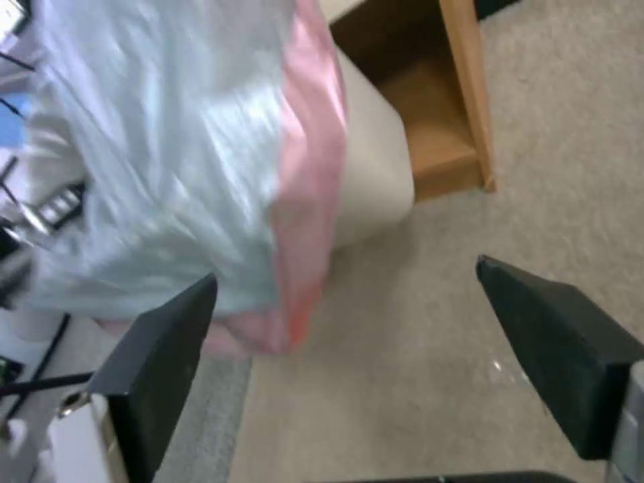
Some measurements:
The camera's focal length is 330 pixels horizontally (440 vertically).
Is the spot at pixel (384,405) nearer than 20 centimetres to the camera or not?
No.

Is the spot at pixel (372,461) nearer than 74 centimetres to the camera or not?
Yes.

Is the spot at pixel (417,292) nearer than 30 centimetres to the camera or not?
No.

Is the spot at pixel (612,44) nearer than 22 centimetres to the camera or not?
No.

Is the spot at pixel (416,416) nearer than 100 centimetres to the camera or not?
Yes.

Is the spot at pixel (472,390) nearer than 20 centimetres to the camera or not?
No.

